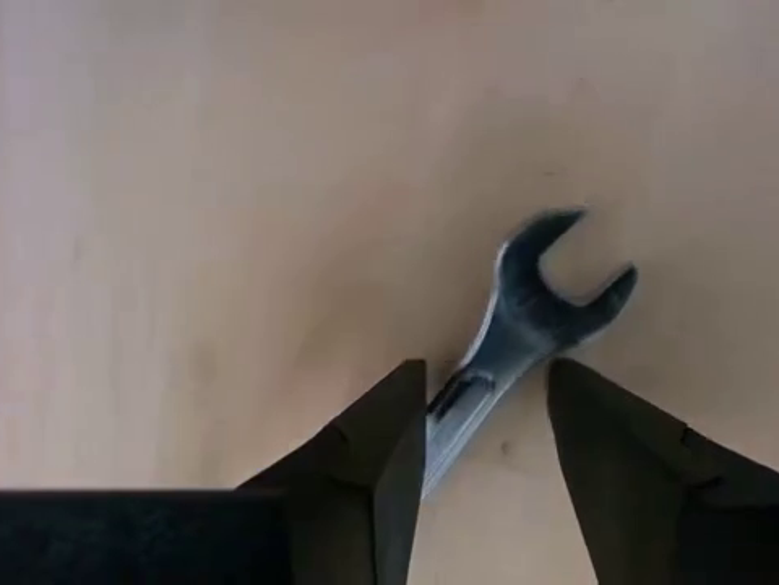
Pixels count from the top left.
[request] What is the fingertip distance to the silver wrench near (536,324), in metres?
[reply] My estimate: 0.018 metres.
